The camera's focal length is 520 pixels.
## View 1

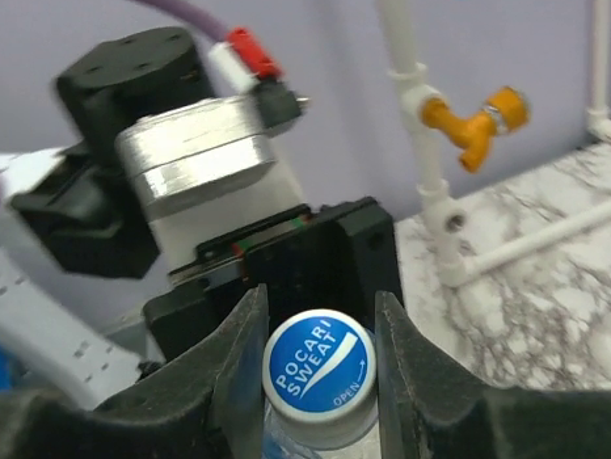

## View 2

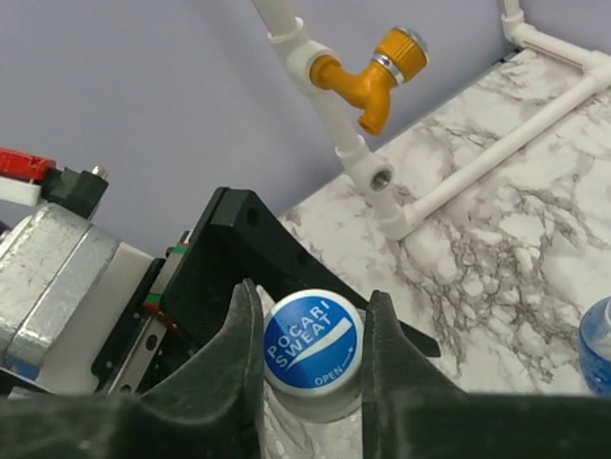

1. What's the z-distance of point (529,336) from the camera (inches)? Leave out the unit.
20.7
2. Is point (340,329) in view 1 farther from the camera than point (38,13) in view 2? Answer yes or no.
no
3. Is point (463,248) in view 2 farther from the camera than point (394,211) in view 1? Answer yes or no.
no
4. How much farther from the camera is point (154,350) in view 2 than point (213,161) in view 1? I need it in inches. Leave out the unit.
1.7
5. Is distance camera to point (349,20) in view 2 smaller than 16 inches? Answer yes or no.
no
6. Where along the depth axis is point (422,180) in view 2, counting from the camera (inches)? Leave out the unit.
28.3
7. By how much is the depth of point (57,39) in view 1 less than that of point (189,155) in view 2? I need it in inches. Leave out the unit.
4.0
